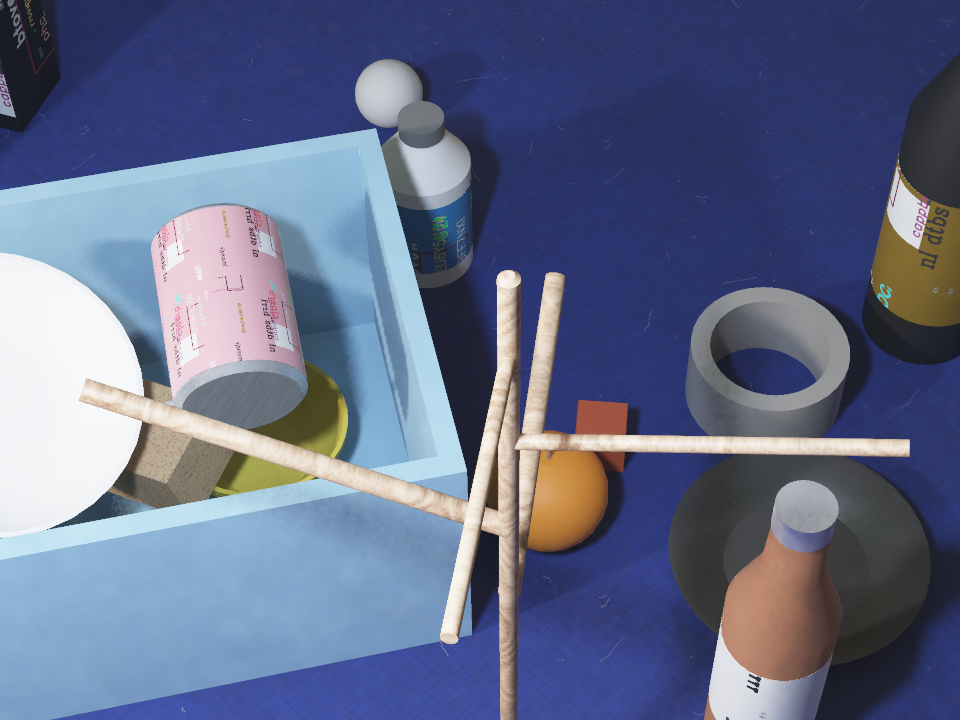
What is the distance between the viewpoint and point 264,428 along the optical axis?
46.60 inches

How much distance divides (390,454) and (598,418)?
0.442 ft

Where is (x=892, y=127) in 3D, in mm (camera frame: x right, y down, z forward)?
(303, -171, 1355)

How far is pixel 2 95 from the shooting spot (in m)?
1.335

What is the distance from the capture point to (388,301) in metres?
1.102

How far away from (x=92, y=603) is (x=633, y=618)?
0.322 metres

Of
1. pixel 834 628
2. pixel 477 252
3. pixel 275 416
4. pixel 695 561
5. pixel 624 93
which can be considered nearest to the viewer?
pixel 834 628

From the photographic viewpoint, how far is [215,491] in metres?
1.110

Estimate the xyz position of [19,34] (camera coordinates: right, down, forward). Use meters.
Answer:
(-0.330, -0.233, 1.321)

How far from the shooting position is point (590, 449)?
682mm

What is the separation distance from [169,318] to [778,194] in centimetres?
49.6

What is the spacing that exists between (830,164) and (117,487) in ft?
1.857

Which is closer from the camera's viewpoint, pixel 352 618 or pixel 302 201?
pixel 352 618

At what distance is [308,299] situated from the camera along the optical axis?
1209 millimetres

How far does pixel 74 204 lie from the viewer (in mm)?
1097

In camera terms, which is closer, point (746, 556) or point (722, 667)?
point (722, 667)

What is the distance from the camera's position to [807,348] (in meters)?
1.205
